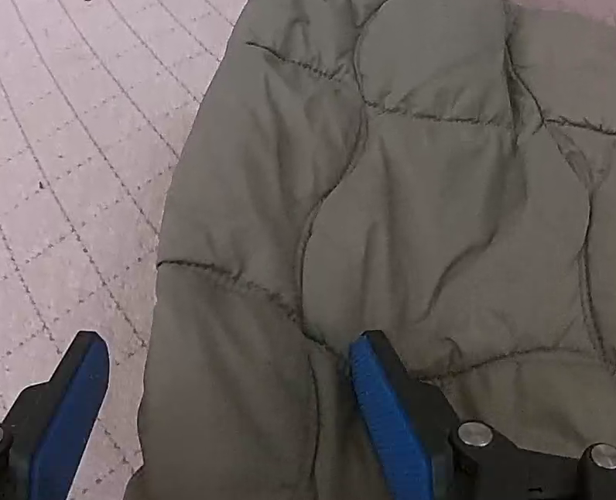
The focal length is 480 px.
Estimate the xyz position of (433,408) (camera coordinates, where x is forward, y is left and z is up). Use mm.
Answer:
(86, -25, -30)

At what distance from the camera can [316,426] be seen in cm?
11.0

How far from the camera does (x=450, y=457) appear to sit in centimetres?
7.2

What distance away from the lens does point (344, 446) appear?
109 mm

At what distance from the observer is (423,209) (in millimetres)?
142

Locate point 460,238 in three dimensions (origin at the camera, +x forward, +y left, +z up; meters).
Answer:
(0.138, -0.046, 0.003)

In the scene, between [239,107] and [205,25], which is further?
[205,25]

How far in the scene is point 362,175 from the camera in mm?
147

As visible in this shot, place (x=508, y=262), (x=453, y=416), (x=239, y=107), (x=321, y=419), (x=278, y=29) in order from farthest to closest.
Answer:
(x=278, y=29) → (x=239, y=107) → (x=508, y=262) → (x=321, y=419) → (x=453, y=416)

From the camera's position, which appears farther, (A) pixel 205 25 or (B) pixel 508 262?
(A) pixel 205 25

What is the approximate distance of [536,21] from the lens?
0.194 m

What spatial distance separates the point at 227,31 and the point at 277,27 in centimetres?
16.1

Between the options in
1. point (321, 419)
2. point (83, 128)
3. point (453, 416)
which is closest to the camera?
point (453, 416)

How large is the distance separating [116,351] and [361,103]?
145mm

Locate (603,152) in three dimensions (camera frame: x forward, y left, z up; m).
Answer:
(0.152, -0.114, 0.033)

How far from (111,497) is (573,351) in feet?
0.570

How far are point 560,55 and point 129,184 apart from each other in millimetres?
226

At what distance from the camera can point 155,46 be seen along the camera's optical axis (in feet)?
0.975

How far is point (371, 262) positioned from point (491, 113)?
7.9cm

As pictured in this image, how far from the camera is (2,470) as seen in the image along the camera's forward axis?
0.197ft

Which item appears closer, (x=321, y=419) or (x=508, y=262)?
(x=321, y=419)

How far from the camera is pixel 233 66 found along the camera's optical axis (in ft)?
0.554

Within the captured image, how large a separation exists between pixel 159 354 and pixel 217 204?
0.047m
